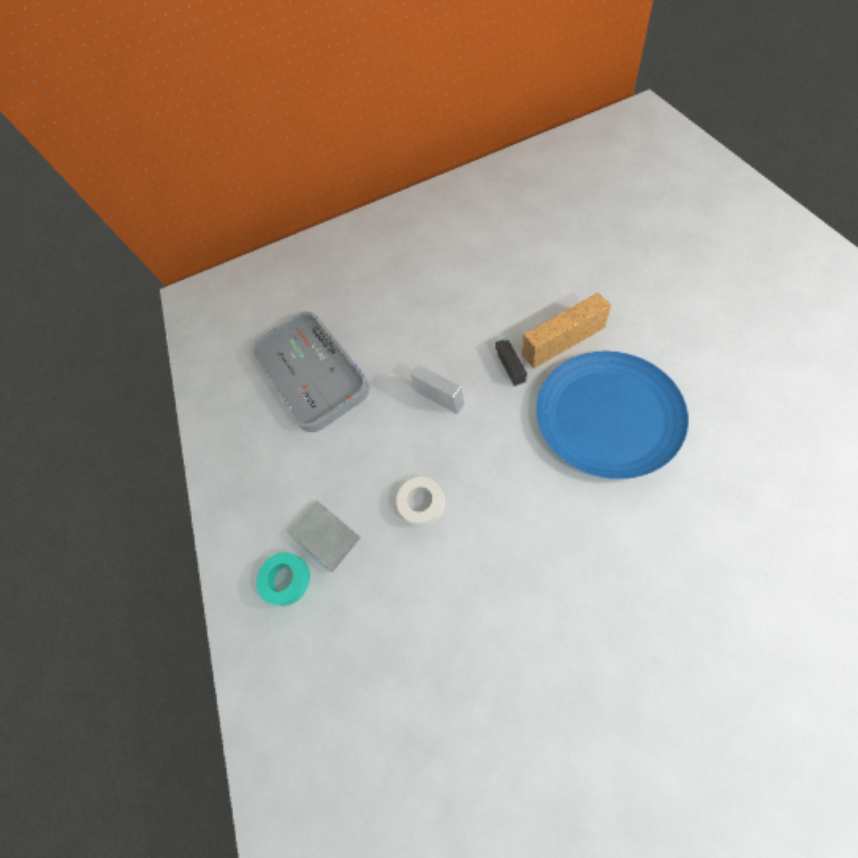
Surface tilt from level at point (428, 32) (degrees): 90 degrees
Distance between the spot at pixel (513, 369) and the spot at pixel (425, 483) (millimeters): 196 mm
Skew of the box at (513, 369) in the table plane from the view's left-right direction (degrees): 71 degrees
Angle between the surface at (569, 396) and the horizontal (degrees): 1 degree
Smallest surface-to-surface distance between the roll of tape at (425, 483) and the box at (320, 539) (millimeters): 58 mm
